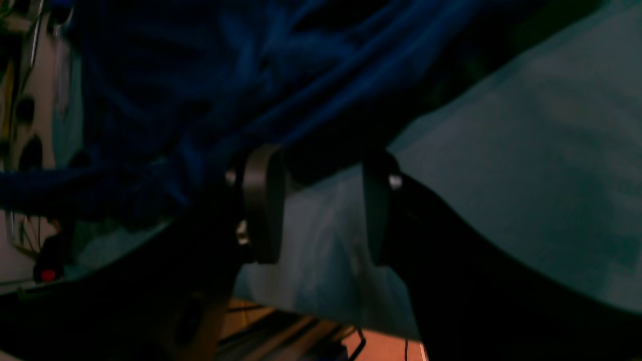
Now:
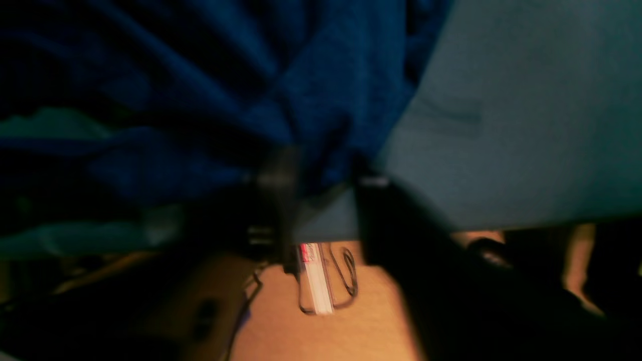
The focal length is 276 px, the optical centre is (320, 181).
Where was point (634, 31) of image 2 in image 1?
out of view
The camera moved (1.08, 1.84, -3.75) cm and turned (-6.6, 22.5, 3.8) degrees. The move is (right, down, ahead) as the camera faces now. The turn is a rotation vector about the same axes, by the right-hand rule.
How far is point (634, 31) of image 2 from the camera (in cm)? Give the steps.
Match in image 1: out of view, so can't triangulate
Estimated depth ≈ 13.1 cm
